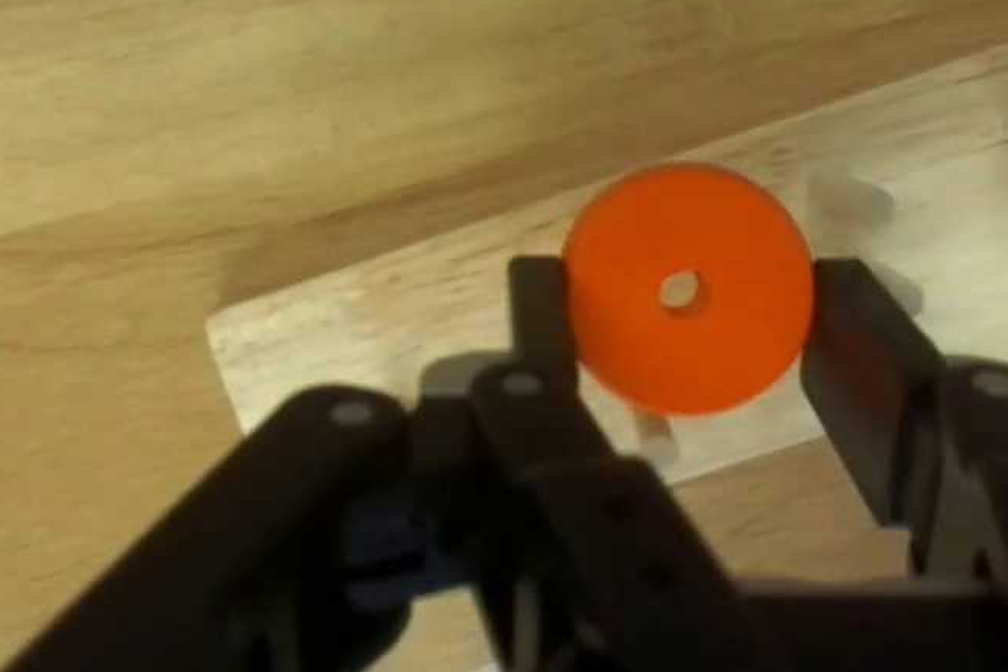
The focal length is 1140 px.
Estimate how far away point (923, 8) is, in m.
0.20
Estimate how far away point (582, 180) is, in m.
0.20
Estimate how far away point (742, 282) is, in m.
0.16
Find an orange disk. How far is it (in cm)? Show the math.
Pixel: (731, 313)
Opposite edges: (611, 184), (761, 395)
Apparent span = √((761 - 611)² + (395 - 184)²) = 259 px
Physical span ≈ 3.6 cm
Distance from the camera = focal length × physical span / apparent span = 1140 × 3.6 / 259 = 15.8 cm
